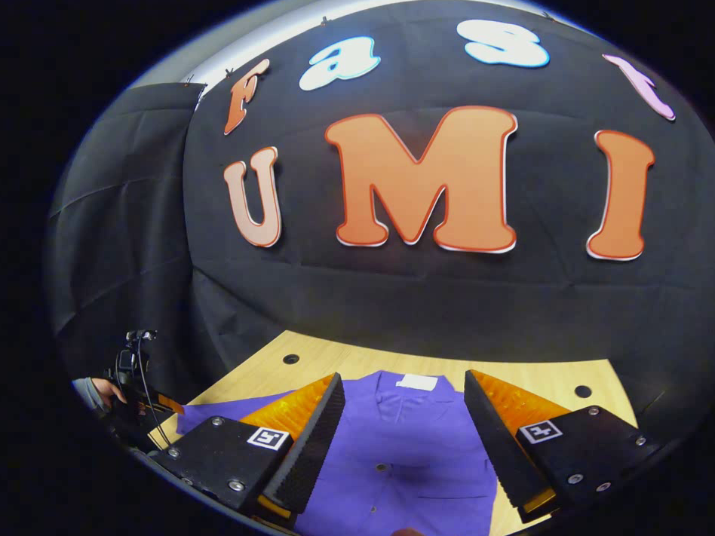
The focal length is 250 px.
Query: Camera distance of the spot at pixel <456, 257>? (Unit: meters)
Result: That's 0.432 meters.
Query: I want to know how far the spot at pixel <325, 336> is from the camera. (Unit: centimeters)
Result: I'd estimate 75.7 centimeters.
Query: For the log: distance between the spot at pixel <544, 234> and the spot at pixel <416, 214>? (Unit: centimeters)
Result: My estimate is 24.2 centimeters.
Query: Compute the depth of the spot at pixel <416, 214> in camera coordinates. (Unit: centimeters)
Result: The camera is 42.2 centimeters from the spot at pixel <416, 214>.
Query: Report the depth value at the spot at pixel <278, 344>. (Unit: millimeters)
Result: Roughly 773 millimeters.
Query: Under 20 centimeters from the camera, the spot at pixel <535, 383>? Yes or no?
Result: No.
